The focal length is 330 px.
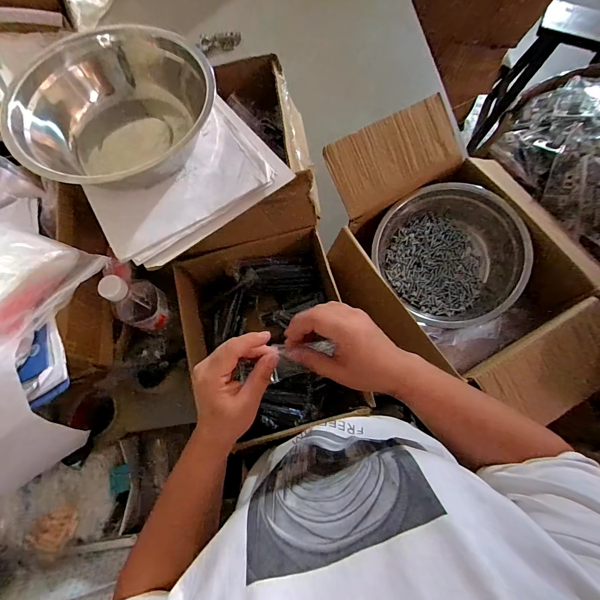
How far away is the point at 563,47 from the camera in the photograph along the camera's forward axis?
1366 mm

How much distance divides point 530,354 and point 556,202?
373 mm

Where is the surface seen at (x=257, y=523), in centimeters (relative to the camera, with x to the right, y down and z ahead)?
(-3.6, 19.2, 28.7)

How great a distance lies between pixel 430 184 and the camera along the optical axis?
59.3cm

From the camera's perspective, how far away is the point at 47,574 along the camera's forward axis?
497 millimetres

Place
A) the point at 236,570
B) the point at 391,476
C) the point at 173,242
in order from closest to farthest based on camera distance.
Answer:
the point at 236,570 → the point at 391,476 → the point at 173,242

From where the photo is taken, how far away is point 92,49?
0.43 meters

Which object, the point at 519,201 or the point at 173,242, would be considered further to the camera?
the point at 519,201

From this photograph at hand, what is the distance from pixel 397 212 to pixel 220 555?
0.56m

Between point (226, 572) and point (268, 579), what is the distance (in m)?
0.04

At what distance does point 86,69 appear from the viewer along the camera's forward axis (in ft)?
1.42

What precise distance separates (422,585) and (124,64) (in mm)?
617

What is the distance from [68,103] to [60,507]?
593mm

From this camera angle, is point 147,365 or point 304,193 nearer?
point 304,193

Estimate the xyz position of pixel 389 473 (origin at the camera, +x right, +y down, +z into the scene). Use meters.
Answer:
(0.079, 0.153, 0.295)

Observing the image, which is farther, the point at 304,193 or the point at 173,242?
the point at 304,193

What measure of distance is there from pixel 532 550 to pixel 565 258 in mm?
454

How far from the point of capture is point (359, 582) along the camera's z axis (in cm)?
23.0

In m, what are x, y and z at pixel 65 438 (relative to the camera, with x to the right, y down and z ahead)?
(-0.291, 0.171, 0.413)

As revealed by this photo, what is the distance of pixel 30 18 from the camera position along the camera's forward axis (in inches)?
24.66

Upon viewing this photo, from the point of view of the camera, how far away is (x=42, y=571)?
49.6cm

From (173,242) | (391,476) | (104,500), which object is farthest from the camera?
(104,500)

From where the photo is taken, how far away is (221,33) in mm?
860
